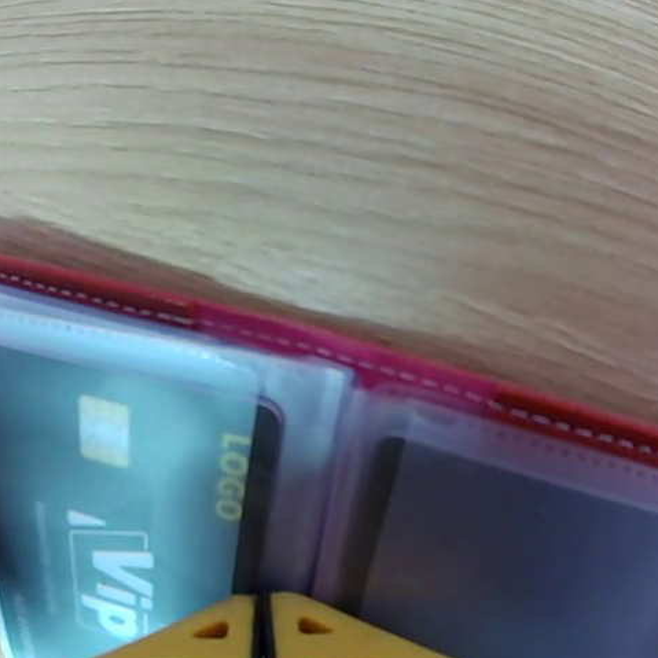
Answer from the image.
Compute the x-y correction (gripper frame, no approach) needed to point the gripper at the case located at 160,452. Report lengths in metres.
Left: 0.018 m, up: 0.028 m.
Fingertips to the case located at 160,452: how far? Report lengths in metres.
0.035 m.
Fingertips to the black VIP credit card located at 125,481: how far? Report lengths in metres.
0.034 m.
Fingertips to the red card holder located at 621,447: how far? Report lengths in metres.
0.062 m.
